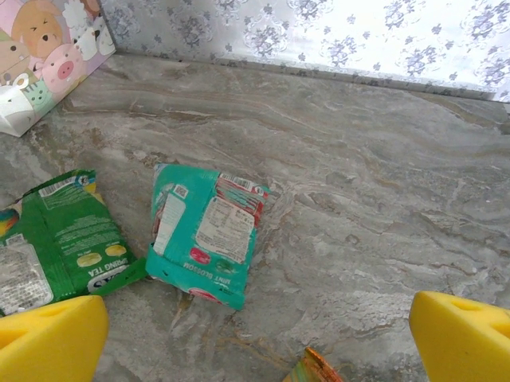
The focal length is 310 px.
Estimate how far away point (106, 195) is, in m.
0.345
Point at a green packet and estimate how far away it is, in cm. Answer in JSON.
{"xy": [64, 247], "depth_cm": 26.4}
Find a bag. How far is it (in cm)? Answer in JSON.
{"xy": [56, 41], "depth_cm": 39.1}
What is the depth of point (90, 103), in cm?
42.8
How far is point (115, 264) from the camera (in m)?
0.271
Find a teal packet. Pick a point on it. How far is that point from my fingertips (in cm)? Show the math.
Where the fingertips would meet: at (259, 309), depth ≈ 9.3 cm
Teal packet: at (205, 210), depth ≈ 28.9 cm
Ahead = object depth - fingertip depth = 28.9 - 9.3 = 19.6 cm
Right of the fingertips ≈ -4.7 cm
Down from the fingertips ≈ -1.8 cm
Distance = sqrt(ahead^2 + right^2 + down^2) = sqrt(19.6^2 + (-4.7)^2 + (-1.8)^2) = 20.2 cm
